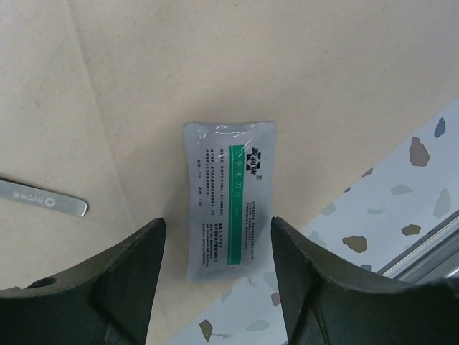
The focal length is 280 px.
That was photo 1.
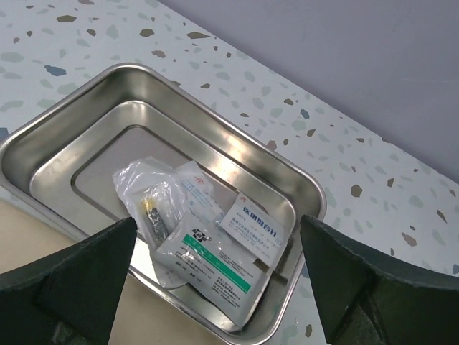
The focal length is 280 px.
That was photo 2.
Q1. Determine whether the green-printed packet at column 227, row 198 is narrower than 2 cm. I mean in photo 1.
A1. No.

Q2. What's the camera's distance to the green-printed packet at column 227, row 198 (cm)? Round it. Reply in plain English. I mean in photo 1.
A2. The camera is separated from the green-printed packet at column 227, row 198 by 15 cm.

